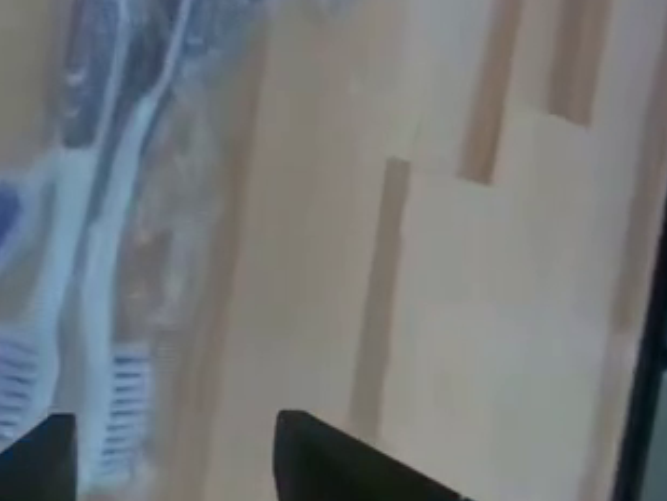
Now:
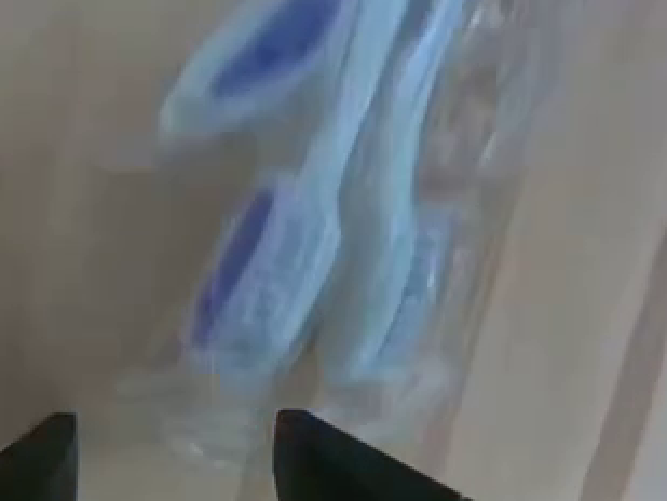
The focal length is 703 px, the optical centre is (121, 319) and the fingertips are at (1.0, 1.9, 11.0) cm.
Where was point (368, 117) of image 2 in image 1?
[72, 273]
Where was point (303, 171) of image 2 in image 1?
[23, 320]
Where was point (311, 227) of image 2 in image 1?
[34, 362]
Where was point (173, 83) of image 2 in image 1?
out of view
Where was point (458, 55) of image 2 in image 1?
[140, 218]
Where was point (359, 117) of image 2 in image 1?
[65, 274]
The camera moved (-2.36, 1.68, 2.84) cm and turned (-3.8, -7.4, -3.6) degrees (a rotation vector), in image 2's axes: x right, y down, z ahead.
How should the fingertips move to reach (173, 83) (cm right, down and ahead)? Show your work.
Same point in image 1: out of view, so can't triangulate
Depth by eye: about 10.1 cm
Right of the camera = (x - centre x) * depth / focal length = (173 - 121) * 10.1 / 703 = 0.7 cm
Down from the camera = (y - centre y) * depth / focal length = (83 - 319) * 10.1 / 703 = -3.4 cm
From the fingertips = (right, down, depth) - fingertips = (0.7, -3.4, 10.1) - (1.0, 1.9, 11.0) = (-0.3, -5.3, -0.9) cm
Between the fingers? no
